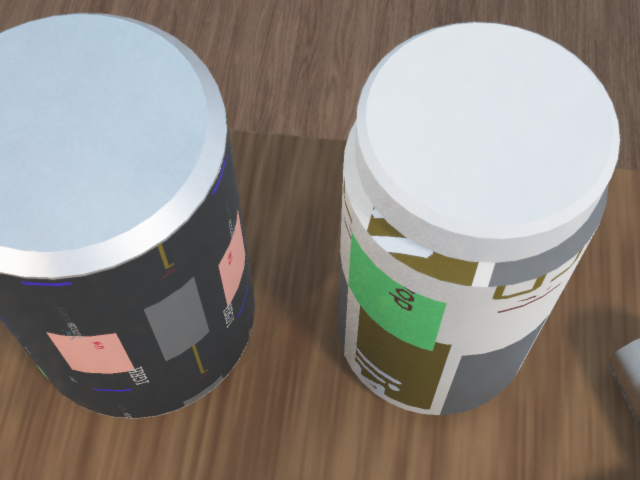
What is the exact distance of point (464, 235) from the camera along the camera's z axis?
18.9 centimetres

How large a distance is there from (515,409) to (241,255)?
0.10 metres

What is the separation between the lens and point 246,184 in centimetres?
33.2

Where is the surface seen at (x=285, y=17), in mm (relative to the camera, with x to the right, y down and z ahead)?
(-46, -297, 1226)

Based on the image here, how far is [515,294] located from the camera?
209 mm

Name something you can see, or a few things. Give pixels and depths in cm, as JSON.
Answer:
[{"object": "can", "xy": [119, 215], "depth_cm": 20.0}]

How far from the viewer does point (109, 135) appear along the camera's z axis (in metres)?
0.21

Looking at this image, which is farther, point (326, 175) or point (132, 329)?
point (326, 175)

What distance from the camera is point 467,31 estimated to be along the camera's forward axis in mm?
211

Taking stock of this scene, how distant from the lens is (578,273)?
315 mm

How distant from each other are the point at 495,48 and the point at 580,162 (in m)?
0.03

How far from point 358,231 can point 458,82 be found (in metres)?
0.04

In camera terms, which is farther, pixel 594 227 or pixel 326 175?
pixel 326 175

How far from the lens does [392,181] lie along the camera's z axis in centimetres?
19.2

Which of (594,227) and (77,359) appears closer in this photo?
(594,227)

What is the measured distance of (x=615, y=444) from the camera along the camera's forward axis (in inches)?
11.31

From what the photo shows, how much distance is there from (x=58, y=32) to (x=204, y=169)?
0.05 m

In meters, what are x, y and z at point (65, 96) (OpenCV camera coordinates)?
(-0.059, -0.034, 0.215)
